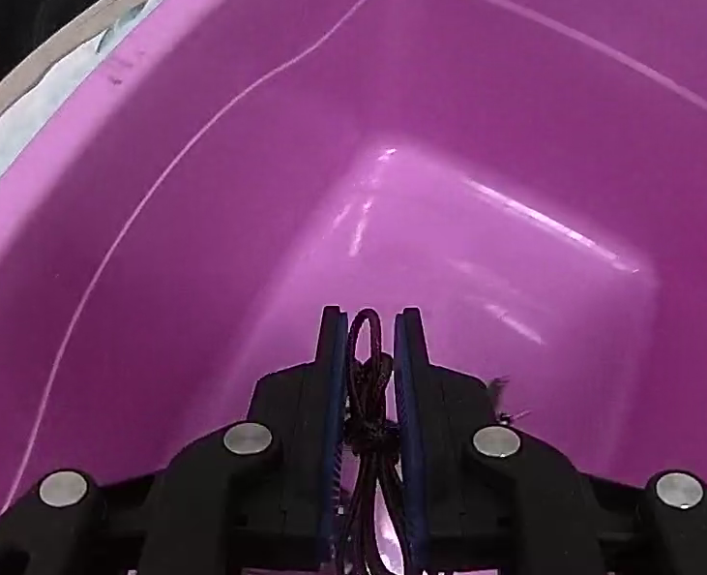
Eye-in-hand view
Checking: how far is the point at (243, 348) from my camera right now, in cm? Approx. 28.5 centimetres.
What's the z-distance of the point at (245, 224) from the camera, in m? Approx. 0.229 metres.
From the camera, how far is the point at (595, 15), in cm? Approx. 21.8 centimetres.
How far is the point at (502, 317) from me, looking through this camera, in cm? Approx. 30.7 centimetres.
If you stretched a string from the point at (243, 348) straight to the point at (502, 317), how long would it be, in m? Approx. 0.134 metres.
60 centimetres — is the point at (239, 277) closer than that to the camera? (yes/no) Yes.
